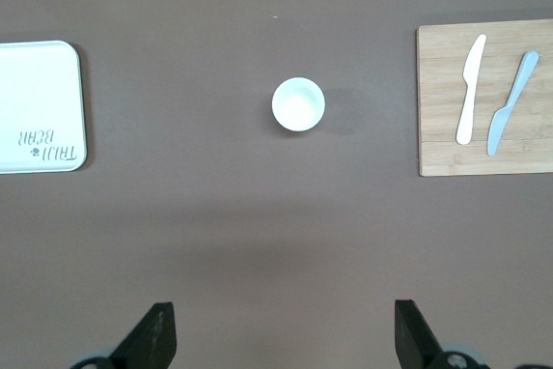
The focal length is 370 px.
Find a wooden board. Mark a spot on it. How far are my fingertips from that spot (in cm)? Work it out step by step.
Where the fingertips would meet: pixel (284, 307), depth ~ 16.4 cm
Wooden board: pixel (541, 141), depth ~ 58.9 cm
Forward = object depth - fingertip depth = 58.9 - 16.4 = 42.5 cm
Right of the fingertips ~ 38.1 cm
Down from the fingertips ~ -10.7 cm
Total distance = sqrt(forward**2 + right**2 + down**2) = sqrt(42.5**2 + 38.1**2 + (-10.7)**2) = 58.1 cm
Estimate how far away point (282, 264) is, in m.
0.639
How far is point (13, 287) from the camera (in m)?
0.667
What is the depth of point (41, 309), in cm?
66.8
